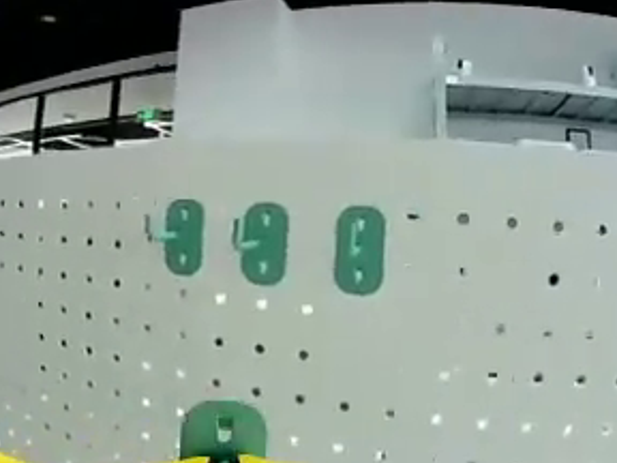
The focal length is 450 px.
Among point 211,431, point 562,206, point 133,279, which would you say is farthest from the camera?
point 133,279

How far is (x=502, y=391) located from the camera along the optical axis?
0.700 ft

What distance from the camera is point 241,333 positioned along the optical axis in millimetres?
251

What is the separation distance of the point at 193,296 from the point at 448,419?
0.531ft

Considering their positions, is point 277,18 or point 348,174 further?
point 277,18

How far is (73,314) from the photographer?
0.285 meters

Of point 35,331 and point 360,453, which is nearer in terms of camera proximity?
point 360,453

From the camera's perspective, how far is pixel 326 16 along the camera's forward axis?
2721 mm

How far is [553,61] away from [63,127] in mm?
4094

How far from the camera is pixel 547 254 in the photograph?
0.209 m

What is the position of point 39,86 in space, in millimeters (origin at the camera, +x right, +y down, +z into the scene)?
(-2722, -1561, 3943)

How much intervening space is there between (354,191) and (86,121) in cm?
414.1

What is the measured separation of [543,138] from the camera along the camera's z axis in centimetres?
234.5

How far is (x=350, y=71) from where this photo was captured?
2689 millimetres

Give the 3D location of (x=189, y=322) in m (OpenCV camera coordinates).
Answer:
(-0.070, 0.055, 0.260)

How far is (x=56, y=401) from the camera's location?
11.49 inches

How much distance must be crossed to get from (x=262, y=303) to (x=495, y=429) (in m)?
0.149
